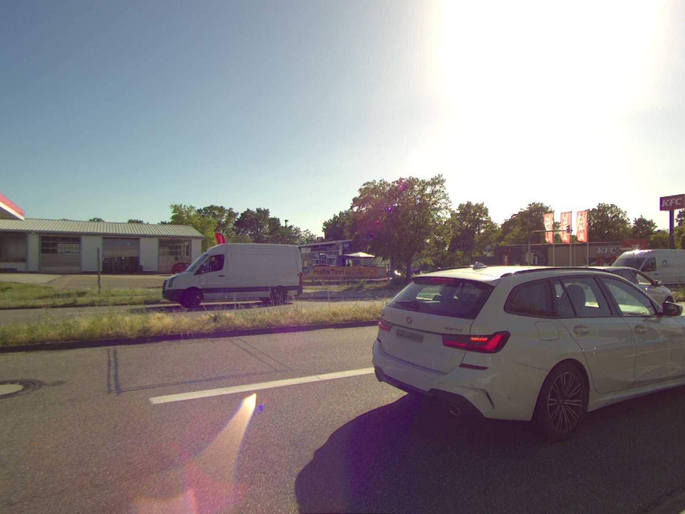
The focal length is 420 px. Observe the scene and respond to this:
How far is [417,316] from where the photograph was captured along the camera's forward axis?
3.68 m

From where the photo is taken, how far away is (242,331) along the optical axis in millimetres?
8610

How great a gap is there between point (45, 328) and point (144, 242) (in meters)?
49.1

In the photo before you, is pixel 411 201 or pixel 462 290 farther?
pixel 411 201

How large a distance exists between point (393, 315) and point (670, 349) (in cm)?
317

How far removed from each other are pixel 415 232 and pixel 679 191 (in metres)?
73.3

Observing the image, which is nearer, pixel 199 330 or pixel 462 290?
pixel 462 290

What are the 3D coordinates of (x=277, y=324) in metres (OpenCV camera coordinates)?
(-1.39, 1.38, 9.02)

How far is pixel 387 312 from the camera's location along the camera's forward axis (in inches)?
161

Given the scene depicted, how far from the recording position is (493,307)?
348cm

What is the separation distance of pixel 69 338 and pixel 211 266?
33.8 feet

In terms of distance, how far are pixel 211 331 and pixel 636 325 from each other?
6.95m

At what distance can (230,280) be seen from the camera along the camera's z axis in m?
17.8

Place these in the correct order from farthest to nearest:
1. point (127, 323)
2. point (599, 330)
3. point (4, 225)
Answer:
point (4, 225), point (127, 323), point (599, 330)

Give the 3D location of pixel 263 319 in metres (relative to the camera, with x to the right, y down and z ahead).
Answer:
(-1.71, 1.30, 9.16)

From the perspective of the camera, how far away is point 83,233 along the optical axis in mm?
49271

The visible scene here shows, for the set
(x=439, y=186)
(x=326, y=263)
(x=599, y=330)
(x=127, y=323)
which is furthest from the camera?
(x=326, y=263)

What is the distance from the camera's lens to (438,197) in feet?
110

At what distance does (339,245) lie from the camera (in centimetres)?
4624

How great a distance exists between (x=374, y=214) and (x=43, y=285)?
69.4 ft

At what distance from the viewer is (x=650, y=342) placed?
4.25 metres

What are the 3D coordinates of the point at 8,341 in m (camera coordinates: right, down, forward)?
(-5.36, 1.30, 6.88)

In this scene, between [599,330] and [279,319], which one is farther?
[279,319]
